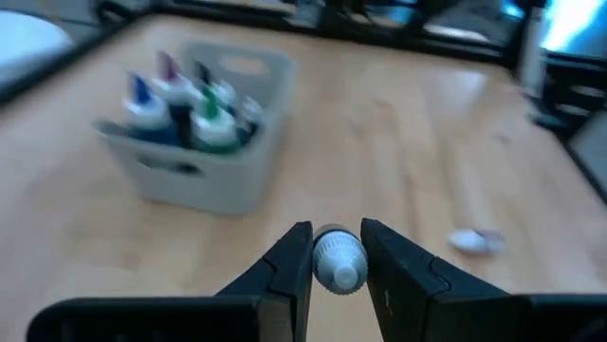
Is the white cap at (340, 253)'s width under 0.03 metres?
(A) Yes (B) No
A
